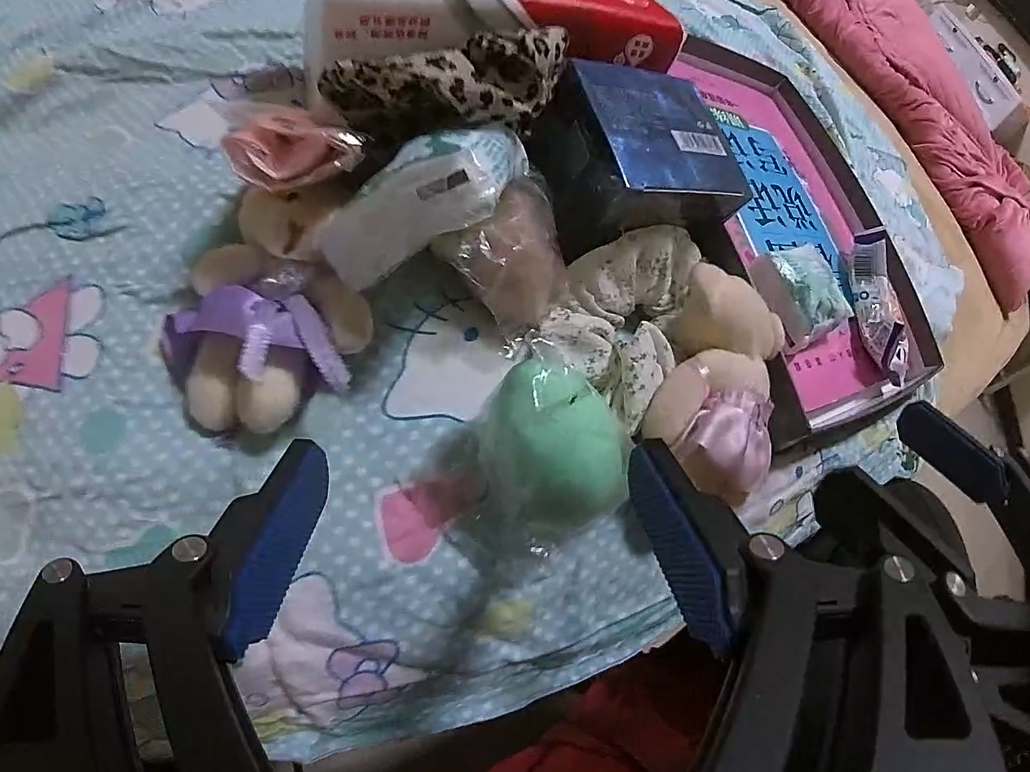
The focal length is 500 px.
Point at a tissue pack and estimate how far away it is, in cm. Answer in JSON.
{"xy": [406, 209], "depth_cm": 13.2}
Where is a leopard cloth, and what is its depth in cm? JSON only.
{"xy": [447, 79], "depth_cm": 14.1}
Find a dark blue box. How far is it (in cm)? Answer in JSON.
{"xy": [643, 152], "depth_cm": 18.4}
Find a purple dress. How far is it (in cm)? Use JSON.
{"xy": [267, 315], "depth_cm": 13.6}
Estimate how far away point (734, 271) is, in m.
0.217
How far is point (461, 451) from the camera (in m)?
0.170
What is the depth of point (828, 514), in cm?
10.1
